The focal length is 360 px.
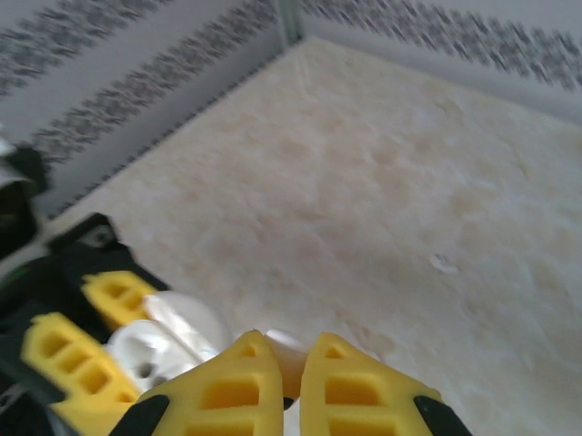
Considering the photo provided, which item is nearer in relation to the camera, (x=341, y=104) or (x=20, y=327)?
(x=20, y=327)

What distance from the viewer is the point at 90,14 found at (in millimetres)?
543

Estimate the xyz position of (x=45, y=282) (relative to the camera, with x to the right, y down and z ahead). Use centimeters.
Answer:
(-11.9, 3.0, 17.2)

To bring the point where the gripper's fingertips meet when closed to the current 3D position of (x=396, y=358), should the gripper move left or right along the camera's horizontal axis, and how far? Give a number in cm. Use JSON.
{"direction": "right", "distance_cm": 10.9}

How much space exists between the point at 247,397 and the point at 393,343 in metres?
0.34

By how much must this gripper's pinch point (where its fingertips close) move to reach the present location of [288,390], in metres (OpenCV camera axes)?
(-0.001, 0.005, -0.008)

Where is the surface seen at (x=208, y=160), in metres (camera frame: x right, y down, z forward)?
(-0.140, -0.105, 0.607)

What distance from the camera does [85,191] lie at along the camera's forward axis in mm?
680

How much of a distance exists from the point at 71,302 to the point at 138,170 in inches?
19.25

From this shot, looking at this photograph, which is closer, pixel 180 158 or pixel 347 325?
pixel 347 325

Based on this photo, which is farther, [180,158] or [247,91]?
[247,91]

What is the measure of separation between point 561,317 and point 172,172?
569mm

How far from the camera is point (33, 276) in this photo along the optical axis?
168 millimetres

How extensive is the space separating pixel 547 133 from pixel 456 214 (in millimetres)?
195

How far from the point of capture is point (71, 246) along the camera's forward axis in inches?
7.30

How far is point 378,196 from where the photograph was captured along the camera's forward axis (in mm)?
494

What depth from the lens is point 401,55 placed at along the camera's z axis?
2.142ft

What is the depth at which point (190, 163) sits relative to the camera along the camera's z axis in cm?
61.3

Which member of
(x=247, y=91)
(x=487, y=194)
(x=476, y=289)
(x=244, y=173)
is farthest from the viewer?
(x=247, y=91)

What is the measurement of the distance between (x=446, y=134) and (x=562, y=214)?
188 millimetres

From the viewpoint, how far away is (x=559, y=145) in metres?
0.48

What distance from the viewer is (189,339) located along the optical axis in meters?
0.14

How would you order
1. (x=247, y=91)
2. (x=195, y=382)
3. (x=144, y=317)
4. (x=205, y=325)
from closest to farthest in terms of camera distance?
1. (x=195, y=382)
2. (x=205, y=325)
3. (x=144, y=317)
4. (x=247, y=91)

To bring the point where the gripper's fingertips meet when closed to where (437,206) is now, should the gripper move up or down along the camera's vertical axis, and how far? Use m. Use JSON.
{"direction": "up", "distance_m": 0.055}

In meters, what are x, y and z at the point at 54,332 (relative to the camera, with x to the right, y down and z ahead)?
(-0.100, 0.047, 0.150)

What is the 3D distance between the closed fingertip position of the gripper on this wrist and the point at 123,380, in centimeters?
9.1

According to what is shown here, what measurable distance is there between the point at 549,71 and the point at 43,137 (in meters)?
0.78
